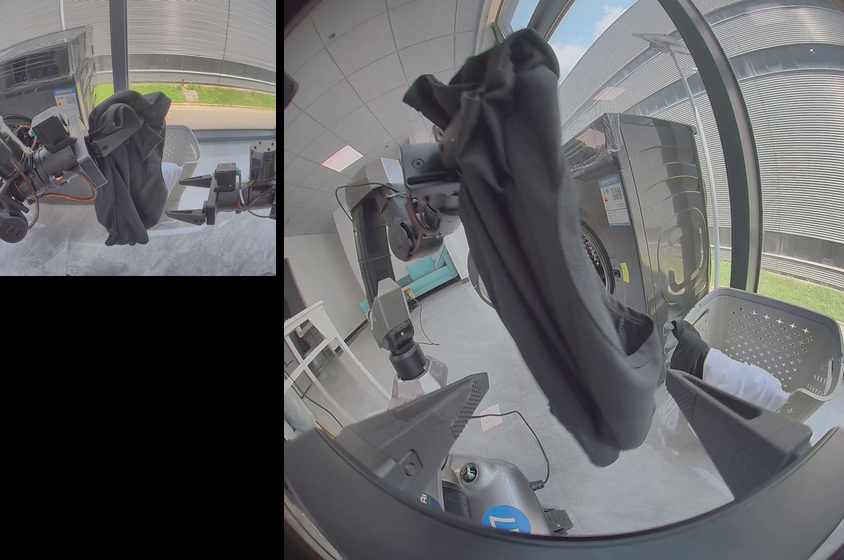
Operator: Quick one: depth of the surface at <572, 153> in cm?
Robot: ~41.9 centimetres
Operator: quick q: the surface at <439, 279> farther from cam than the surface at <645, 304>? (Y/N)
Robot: Y
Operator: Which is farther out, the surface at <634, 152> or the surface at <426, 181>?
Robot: the surface at <634, 152>
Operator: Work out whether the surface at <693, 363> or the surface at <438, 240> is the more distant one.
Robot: the surface at <693, 363>
